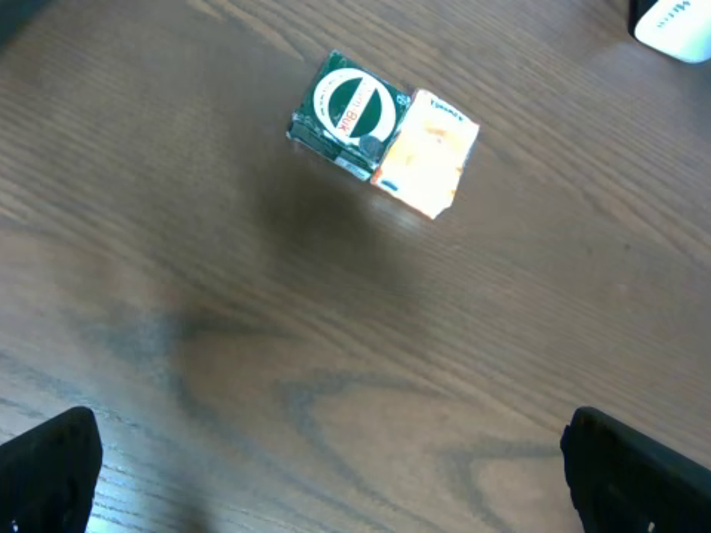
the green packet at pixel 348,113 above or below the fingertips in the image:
above
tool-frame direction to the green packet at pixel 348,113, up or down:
up
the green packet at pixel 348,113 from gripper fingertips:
24.9 centimeters
